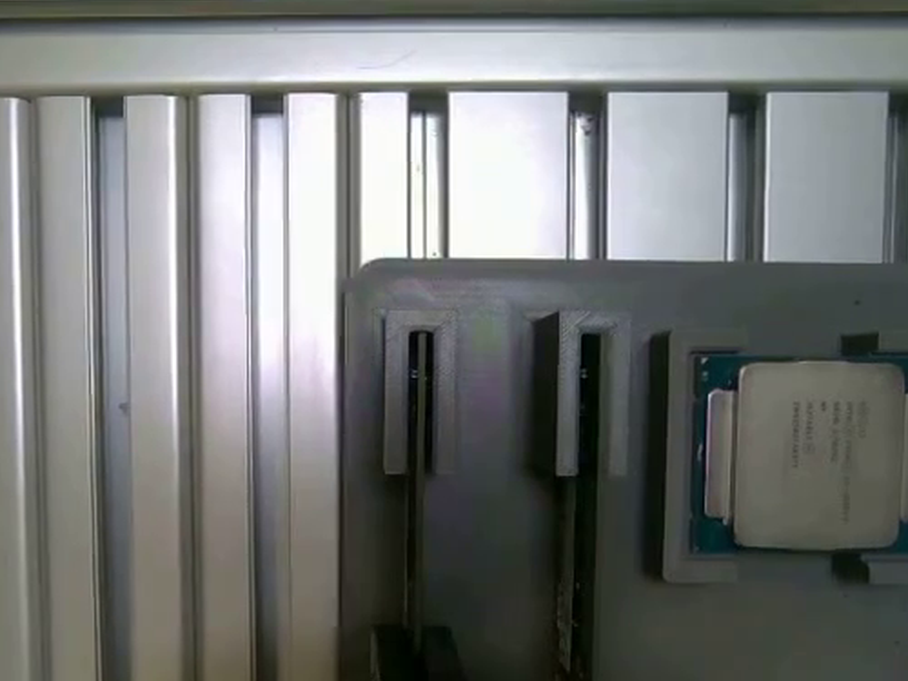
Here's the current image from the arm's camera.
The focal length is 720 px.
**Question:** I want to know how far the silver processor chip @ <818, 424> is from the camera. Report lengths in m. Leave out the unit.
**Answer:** 0.160

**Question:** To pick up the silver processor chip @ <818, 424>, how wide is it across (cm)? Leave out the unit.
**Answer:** 3.8

